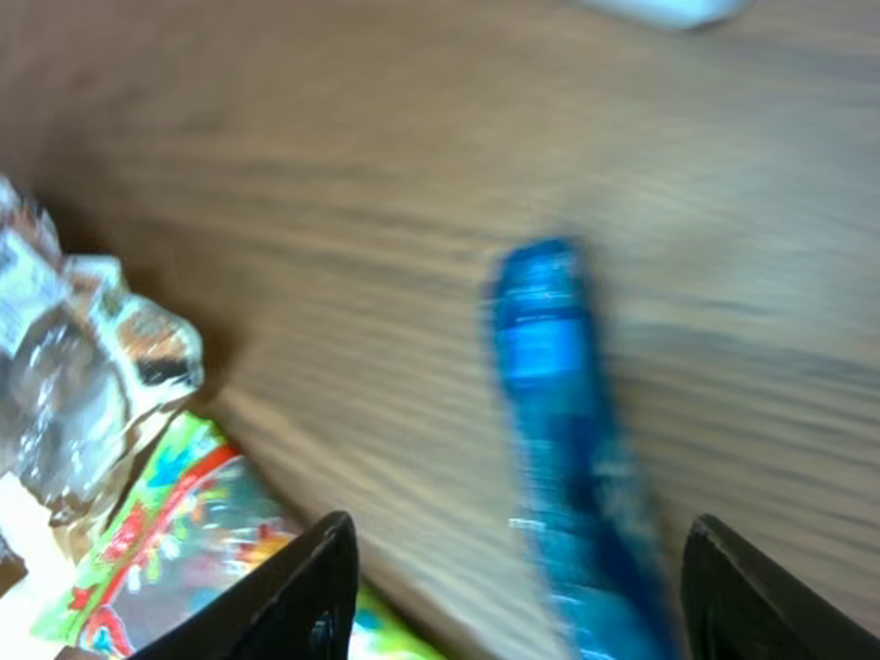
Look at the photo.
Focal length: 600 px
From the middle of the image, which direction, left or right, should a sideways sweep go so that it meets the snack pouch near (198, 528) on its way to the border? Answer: Left.
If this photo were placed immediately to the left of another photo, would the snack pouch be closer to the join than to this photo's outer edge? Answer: No.
